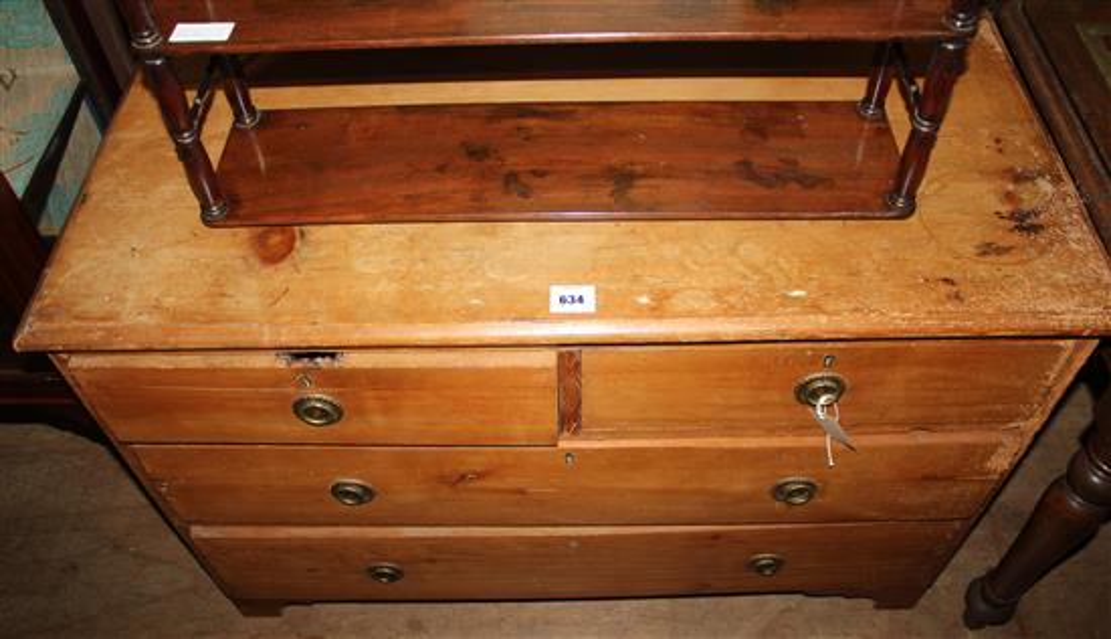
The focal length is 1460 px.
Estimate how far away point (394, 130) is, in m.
1.458
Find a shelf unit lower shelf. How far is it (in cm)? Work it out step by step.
Location: (560, 162)
Edge pixels: (221, 168), (893, 156)
Size in pixels = sqrt((893 - 221)**2 + (168 - 156)**2) = 672 px
Actual size ~ 65.6 cm
Depth = focal length * actual size / size in pixels = 1460 * 65.6 / 672 = 142.5 cm
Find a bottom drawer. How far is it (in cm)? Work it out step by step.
Location: (572, 559)
Edge pixels: (209, 559), (948, 553)
Size in pixels = sqrt((948 - 209)**2 + (559 - 553)**2) = 739 px
Actual size ~ 83.0 cm
Depth = focal length * actual size / size in pixels = 1460 * 83.0 / 739 = 164.0 cm
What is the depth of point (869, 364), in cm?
135.3
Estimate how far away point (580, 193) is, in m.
1.390
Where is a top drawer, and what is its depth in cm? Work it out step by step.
Location: (778, 373)
Edge pixels: (584, 393), (1057, 373)
Size in pixels = sqrt((1057 - 584)**2 + (393 - 373)**2) = 473 px
Actual size ~ 44.7 cm
Depth = focal length * actual size / size in pixels = 1460 * 44.7 / 473 = 138.0 cm
